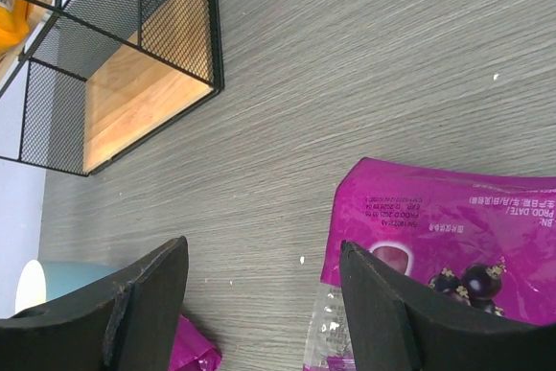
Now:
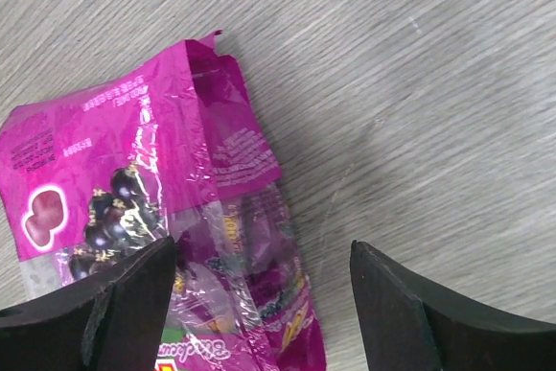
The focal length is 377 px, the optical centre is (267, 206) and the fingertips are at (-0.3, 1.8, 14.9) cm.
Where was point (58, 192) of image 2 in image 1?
[408, 254]
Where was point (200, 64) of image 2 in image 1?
out of view
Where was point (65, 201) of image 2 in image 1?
[411, 265]
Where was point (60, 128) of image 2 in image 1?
[432, 204]
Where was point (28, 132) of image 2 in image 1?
[391, 191]
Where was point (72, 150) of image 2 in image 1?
[439, 228]
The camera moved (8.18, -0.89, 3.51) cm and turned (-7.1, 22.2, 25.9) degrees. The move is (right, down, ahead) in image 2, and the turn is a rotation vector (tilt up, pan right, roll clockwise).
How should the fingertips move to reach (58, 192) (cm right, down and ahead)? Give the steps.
In image 1: (408, 254)
Lens distortion: small
Corrected for the turn = (408, 254) rotated by (7.1, -22.2, -25.9) degrees = (256, 176)
Parallax in x = 256 - 58 = 198 px
Pixels from centre = 256 - 267 = -11 px
Depth = (focal length × move right - pixels from centre × move ahead) / parallax = (377 × 8.18 - (-11) × 3.51) / 198 = (3083.86 - (-38.61)) / 198 = 3122.47 / 198 = 15.8 cm
Right of the camera = (x - centre x) × depth / focal length = (58 - 267) × 15.8 / 377 = -8.8 cm
Down from the camera = (y - centre y) × depth / focal length = (192 - 206) × 15.8 / 377 = -0.6 cm
From the fingertips = (right, down, depth) - fingertips = (-8.8, -0.6, 15.8) - (-0.3, 1.8, 14.9) = (-8.5, -2.4, 0.9) cm
Between the fingers? no
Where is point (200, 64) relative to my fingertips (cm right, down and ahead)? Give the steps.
In image 1: out of view, so can't triangulate
Depth ≈ 15.3 cm
Right of the camera = (x - centre x) × depth / focal length = (200 - 267) × 15.3 / 377 = -2.7 cm
Down from the camera = (y - centre y) × depth / focal length = (64 - 206) × 15.3 / 377 = -5.8 cm
From the fingertips = (right, down, depth) - fingertips = (-2.7, -5.8, 15.3) - (-0.3, 1.8, 14.9) = (-2.4, -7.6, 0.4) cm
Between the fingers? no
